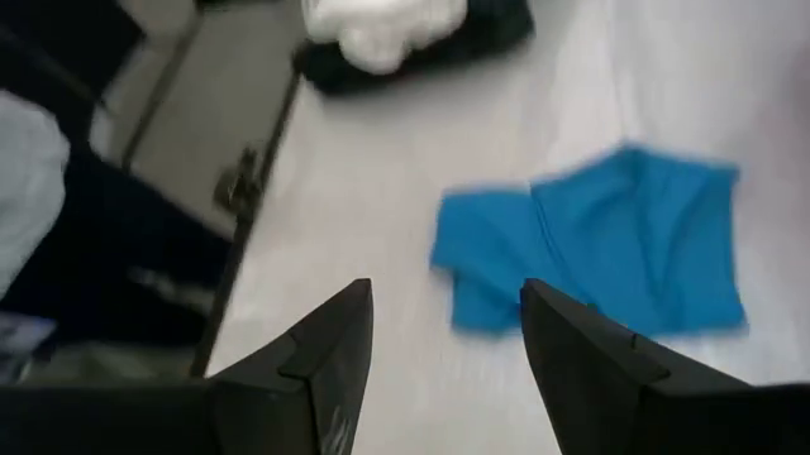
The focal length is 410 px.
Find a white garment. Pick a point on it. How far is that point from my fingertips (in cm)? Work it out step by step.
Where the fingertips would meet: pixel (446, 299), depth ≈ 10.9 cm
White garment: pixel (377, 29), depth ≈ 47.9 cm
Ahead = object depth - fingertip depth = 47.9 - 10.9 = 37.0 cm
Right of the fingertips ≈ -4.4 cm
Down from the fingertips ≈ -25.2 cm
Distance = sqrt(ahead^2 + right^2 + down^2) = sqrt(37.0^2 + (-4.4)^2 + (-25.2)^2) = 45.0 cm
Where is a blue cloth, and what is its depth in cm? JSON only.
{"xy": [614, 231], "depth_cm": 35.7}
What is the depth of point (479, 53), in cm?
50.7
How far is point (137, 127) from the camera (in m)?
1.899
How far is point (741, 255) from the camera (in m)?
0.342
